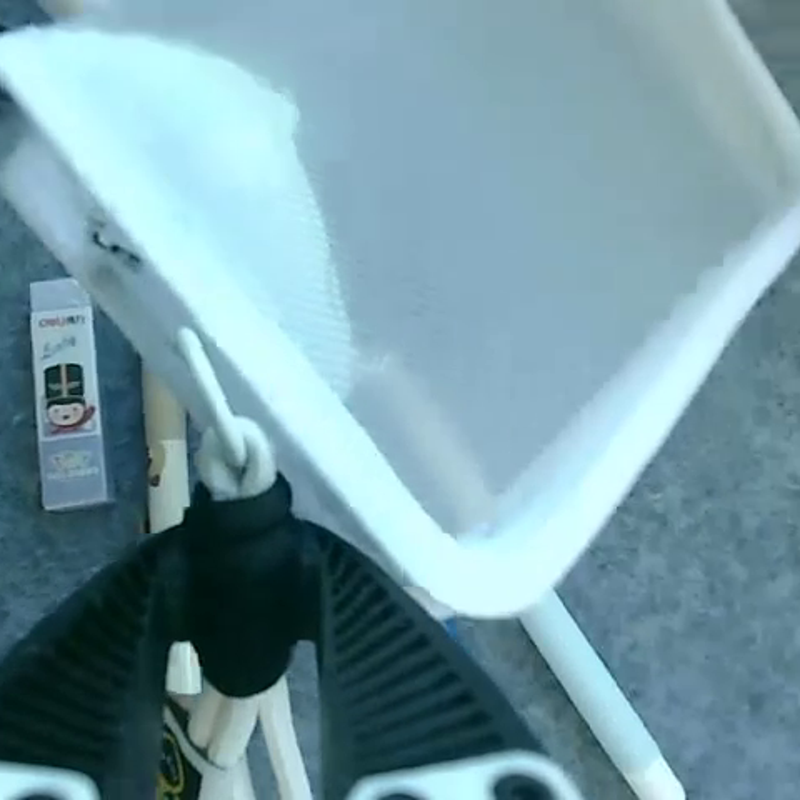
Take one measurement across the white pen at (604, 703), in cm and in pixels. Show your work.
True size ≈ 1.2 cm
Edges: (583, 718), (622, 692)
Size in pixels = sqrt((622 - 583)^2 + (718 - 692)^2) = 47 px
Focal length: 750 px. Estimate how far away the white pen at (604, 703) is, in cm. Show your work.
Distance = focal length * true size / size in pixels = 750 * 1.2 / 47 = 19.1 cm
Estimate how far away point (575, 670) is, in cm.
19.5
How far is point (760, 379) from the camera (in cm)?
22.7
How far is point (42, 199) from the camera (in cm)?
13.6
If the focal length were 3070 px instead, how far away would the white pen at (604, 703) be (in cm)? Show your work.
Distance = focal length * true size / size in pixels = 3070 * 1.2 / 47 = 78.4 cm
